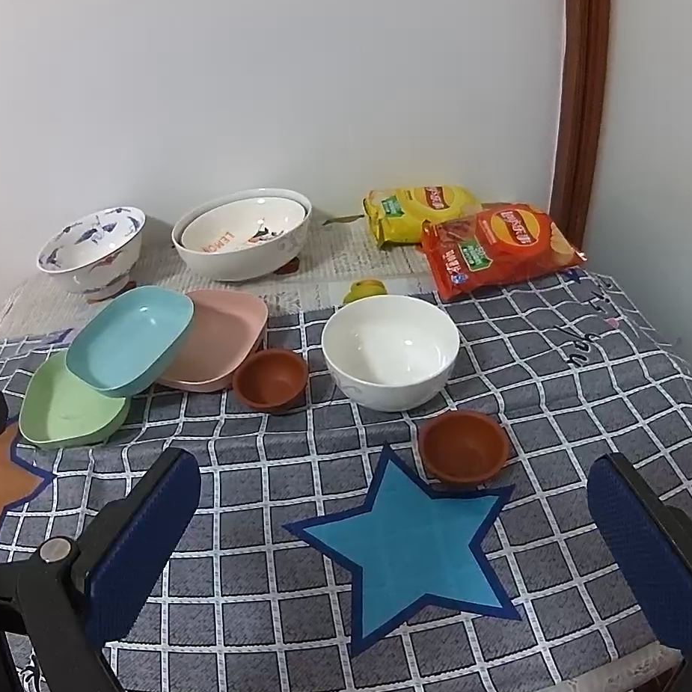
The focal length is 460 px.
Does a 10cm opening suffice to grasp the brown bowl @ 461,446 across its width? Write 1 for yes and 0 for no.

1

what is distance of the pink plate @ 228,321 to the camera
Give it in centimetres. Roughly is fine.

51cm

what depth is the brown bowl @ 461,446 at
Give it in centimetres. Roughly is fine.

37cm

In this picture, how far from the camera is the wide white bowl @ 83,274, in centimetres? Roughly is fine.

50cm

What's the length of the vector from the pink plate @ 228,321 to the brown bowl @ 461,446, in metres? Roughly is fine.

0.30m

